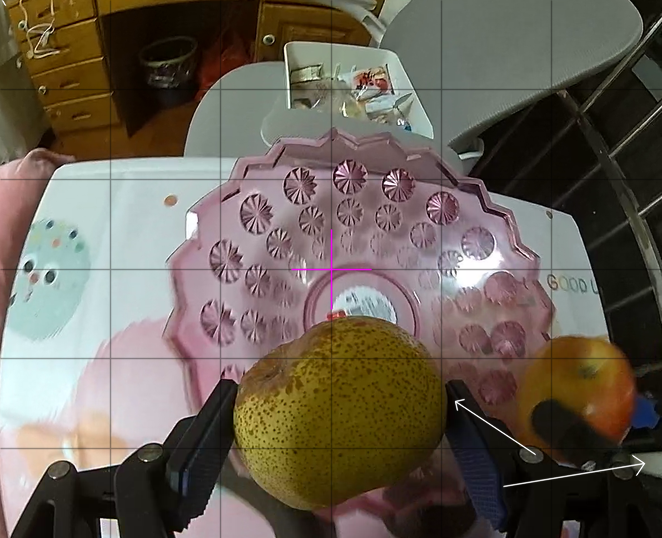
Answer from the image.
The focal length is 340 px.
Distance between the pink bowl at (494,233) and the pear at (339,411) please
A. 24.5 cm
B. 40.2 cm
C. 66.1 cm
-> A
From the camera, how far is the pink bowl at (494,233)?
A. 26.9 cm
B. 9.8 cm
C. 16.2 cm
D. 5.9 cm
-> A
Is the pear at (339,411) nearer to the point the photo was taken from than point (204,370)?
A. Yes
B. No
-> A
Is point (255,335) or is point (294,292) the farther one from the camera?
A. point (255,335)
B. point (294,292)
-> B
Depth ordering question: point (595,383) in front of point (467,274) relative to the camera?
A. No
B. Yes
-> B
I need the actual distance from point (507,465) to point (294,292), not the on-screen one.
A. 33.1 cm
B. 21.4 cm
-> B
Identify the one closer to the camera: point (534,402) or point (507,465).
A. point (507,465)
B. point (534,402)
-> A
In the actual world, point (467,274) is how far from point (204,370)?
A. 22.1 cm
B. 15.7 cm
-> A
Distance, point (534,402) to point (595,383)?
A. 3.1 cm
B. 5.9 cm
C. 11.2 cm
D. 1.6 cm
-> A
